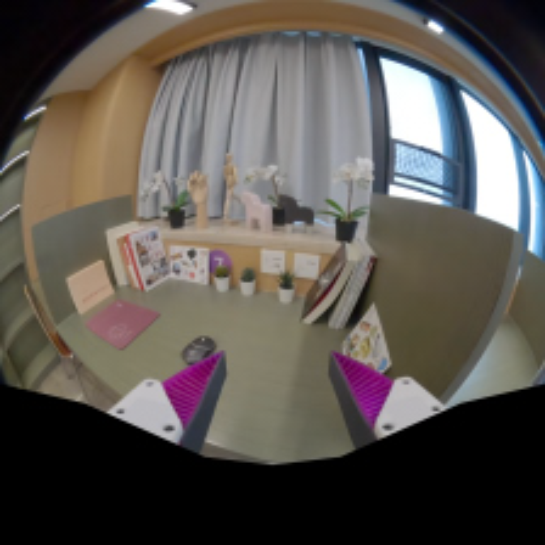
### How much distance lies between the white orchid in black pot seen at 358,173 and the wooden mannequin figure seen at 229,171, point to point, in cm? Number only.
56.0

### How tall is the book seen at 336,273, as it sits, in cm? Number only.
23.3

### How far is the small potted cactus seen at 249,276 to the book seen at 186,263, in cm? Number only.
30.5

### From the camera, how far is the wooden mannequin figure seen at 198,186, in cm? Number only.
79.8

